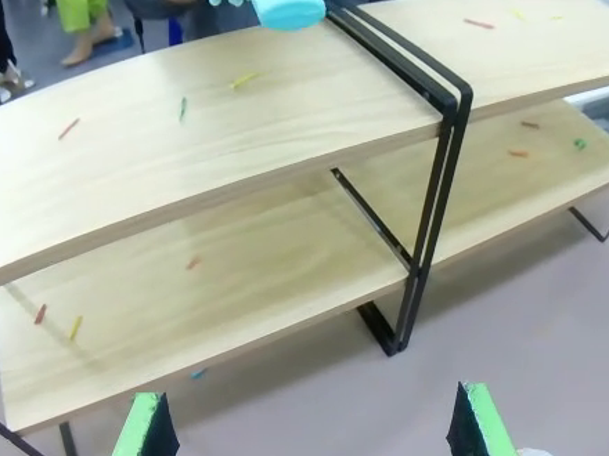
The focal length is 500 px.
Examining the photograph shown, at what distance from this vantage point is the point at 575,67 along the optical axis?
0.40 metres

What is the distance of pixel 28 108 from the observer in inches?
14.34

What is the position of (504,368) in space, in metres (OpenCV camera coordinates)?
(0.247, 0.170, 0.569)

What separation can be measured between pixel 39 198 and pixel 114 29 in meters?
3.20

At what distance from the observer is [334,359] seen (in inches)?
22.98

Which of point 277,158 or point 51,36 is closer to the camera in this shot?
point 277,158

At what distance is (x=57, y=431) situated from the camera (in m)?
0.51

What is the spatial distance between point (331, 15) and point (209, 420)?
17.55 inches

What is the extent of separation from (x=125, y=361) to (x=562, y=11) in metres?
0.59

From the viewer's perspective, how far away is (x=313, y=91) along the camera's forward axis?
35.6 centimetres

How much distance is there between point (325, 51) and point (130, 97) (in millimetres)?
161

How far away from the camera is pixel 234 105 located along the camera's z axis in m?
0.35

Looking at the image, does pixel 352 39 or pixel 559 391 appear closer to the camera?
pixel 352 39

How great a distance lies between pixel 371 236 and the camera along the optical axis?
1.646 ft

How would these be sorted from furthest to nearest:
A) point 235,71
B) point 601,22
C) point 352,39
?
point 601,22 > point 352,39 > point 235,71

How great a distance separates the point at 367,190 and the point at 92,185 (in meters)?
0.32

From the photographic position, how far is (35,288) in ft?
1.52

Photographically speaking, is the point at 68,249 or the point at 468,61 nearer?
the point at 68,249

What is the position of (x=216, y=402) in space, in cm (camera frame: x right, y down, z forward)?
(-10.2, 20.0, 54.7)

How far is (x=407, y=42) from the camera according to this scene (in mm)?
377

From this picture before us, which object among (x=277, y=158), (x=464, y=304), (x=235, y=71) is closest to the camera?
(x=277, y=158)

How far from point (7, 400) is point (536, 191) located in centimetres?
59.6

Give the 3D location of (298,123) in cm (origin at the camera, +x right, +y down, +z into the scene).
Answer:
(-0.4, -7.0, 33.1)
